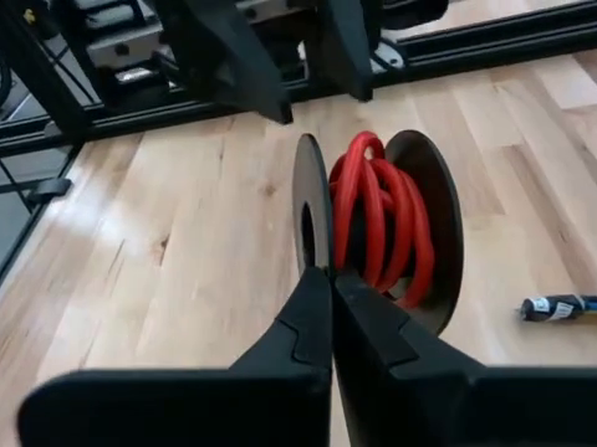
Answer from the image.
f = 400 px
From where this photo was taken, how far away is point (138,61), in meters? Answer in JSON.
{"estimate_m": 0.192}
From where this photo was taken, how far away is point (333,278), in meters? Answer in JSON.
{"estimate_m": 0.098}
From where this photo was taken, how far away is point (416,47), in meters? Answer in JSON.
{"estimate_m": 0.501}
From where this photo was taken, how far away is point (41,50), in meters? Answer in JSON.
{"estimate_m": 0.480}
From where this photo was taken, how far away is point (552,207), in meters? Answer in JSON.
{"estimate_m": 0.329}
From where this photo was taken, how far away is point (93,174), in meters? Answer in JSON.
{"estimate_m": 0.504}
